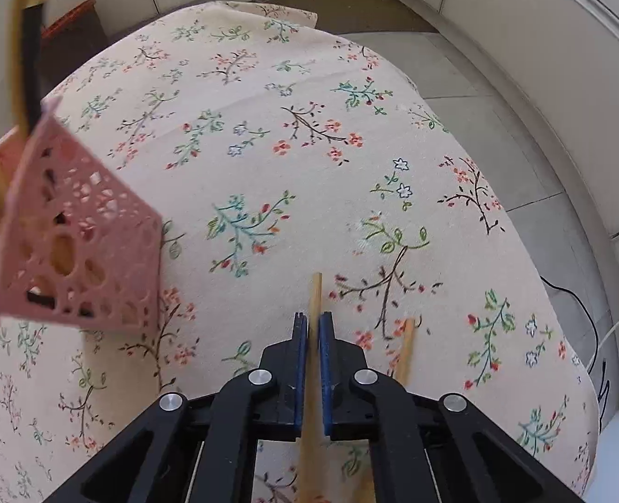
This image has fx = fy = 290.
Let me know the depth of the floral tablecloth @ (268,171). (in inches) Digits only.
6.4

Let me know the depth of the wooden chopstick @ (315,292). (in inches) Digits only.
5.5

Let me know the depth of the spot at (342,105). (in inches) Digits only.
7.0

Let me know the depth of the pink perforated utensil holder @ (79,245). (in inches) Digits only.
3.1

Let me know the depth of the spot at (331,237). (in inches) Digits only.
5.9

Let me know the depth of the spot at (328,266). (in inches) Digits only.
5.7

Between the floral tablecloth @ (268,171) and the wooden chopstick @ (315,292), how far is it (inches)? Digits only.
3.0

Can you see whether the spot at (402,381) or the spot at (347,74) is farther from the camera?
spot at (347,74)

